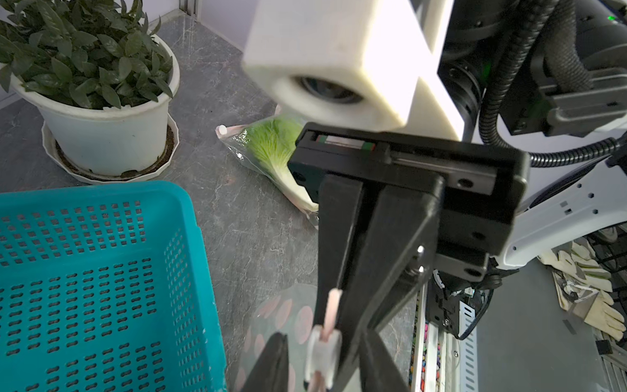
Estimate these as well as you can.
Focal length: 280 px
I want to know how far pixel (8, 306) is from the camera. Report lengths in centimetres. 30.7 centimeters
Pick the nearer of pixel (186, 91) and pixel (277, 258). Pixel (277, 258)
How far off is pixel (611, 207) from whoever took this picture? Report lengths in centimetres. 30.0 centimeters
how far is it pixel (535, 318) to pixel (277, 258)
Report lengths in centimetres. 60.9 centimeters
